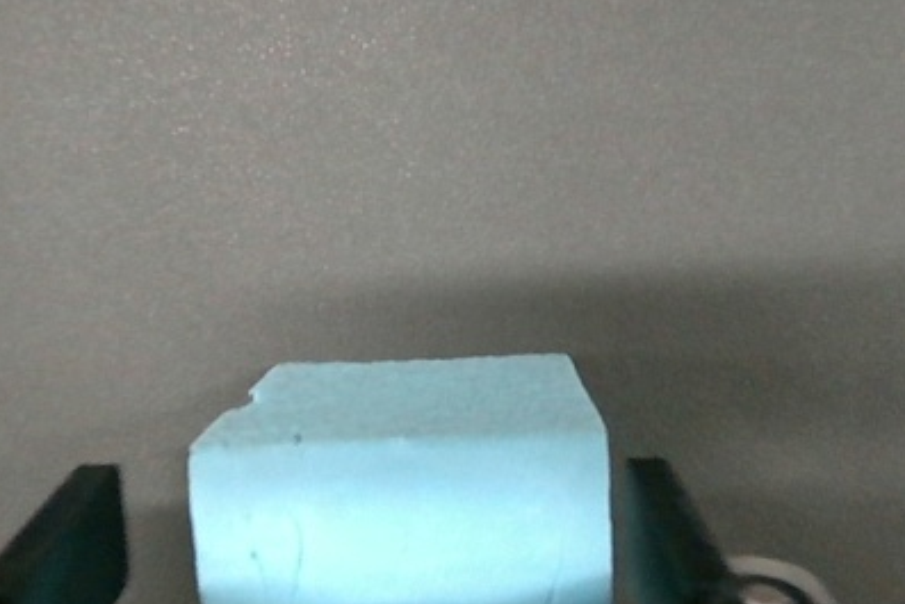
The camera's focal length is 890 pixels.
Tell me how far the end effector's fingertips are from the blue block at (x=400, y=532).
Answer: Estimated at 5.2 centimetres.
